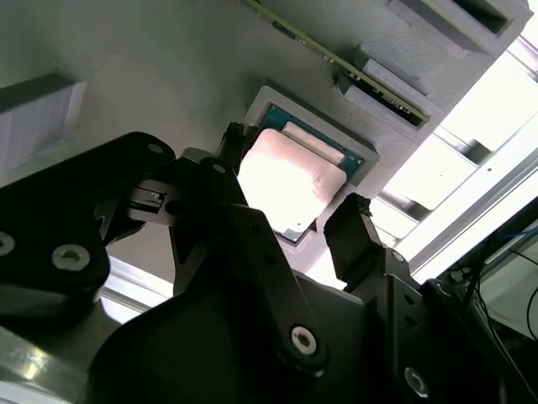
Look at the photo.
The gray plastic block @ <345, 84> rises 3.2 cm from the table.
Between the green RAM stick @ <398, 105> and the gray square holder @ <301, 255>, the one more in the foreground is the green RAM stick.
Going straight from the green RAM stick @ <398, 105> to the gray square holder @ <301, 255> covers 9.9 cm.
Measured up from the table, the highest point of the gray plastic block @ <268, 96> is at 1.6 cm.
